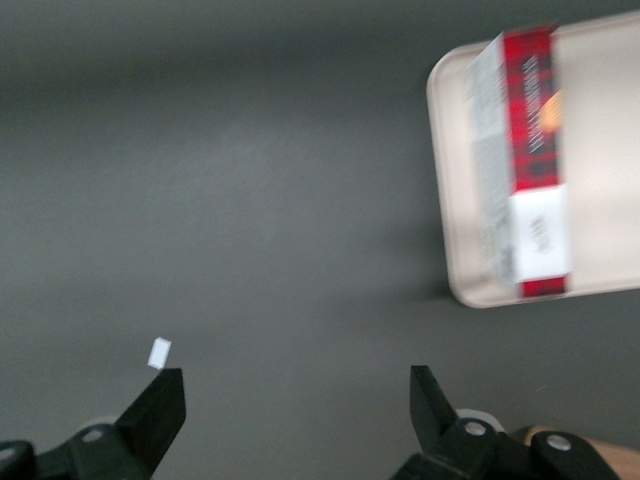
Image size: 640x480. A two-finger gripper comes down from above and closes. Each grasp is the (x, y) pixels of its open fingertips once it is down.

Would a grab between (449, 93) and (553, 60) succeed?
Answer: No

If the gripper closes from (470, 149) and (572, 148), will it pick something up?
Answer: Yes

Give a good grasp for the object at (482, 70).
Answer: [[477, 202], [570, 171]]

